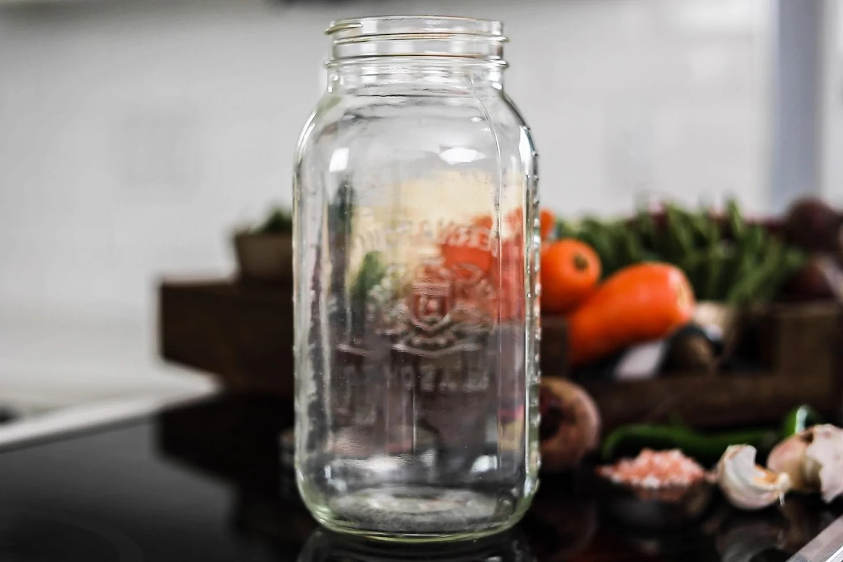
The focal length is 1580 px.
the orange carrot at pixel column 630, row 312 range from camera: 91.2 centimeters
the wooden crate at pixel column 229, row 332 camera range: 102.4 centimeters
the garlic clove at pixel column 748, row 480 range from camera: 74.5 centimeters
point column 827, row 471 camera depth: 74.6 centimeters
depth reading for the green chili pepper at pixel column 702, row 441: 83.0 centimeters
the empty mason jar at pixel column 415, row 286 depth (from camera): 70.9 centimeters
